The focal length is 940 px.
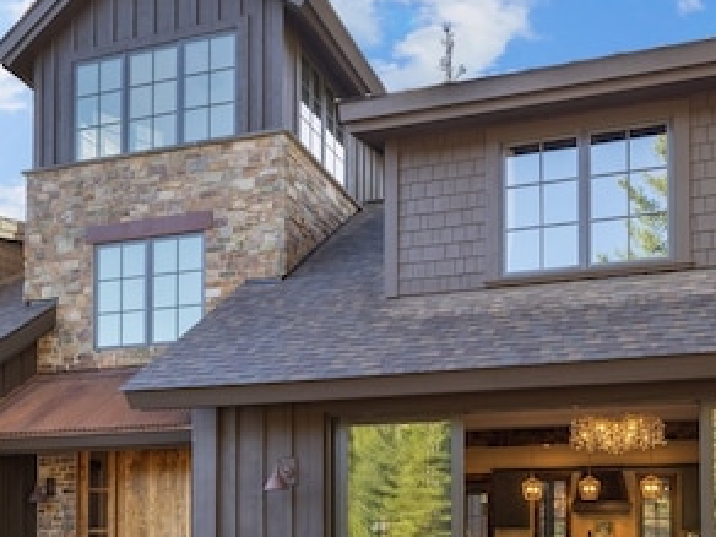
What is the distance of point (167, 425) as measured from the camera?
1015 centimetres

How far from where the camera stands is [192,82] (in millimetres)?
12207

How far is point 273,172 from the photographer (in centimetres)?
1144

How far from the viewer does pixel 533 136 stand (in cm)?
938

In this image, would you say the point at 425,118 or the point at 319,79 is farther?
the point at 319,79

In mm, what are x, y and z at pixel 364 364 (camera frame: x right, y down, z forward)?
(58, 864, 8389)

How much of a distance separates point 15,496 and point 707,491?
8.21 m

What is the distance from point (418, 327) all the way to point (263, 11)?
199 inches

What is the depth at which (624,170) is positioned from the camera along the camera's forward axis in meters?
9.06

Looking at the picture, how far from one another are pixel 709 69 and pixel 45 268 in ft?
27.6

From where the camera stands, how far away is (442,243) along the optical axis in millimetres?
9639

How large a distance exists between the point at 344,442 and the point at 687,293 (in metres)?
3.45

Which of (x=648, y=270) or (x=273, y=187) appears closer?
(x=648, y=270)

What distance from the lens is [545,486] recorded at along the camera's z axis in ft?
47.4

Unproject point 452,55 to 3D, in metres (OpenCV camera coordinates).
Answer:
(1.76, -3.91, 17.86)

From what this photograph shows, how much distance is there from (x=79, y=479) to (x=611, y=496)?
7790 mm

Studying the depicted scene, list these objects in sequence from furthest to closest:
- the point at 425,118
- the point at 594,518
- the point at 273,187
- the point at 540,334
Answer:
the point at 594,518 → the point at 273,187 → the point at 425,118 → the point at 540,334

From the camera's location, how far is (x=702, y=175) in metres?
8.73

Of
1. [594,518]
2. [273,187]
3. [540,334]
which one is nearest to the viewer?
[540,334]

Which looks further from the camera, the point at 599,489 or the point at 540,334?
the point at 599,489

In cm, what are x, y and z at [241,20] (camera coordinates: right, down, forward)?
(-142, -301, 1201)

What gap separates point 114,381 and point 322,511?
3878 mm

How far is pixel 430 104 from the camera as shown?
950cm
